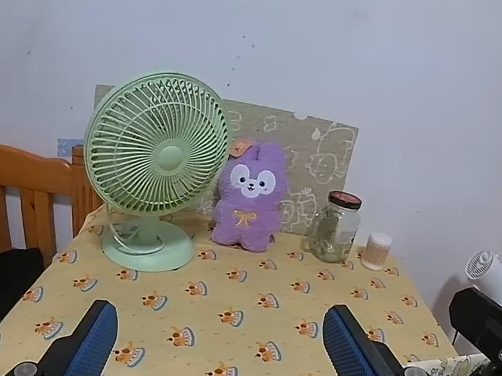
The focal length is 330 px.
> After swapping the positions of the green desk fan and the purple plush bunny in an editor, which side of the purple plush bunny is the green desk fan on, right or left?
right
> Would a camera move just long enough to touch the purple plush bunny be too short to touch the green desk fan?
no
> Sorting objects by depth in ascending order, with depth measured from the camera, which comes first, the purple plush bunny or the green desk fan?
the green desk fan
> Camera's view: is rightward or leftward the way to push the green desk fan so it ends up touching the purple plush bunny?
rightward
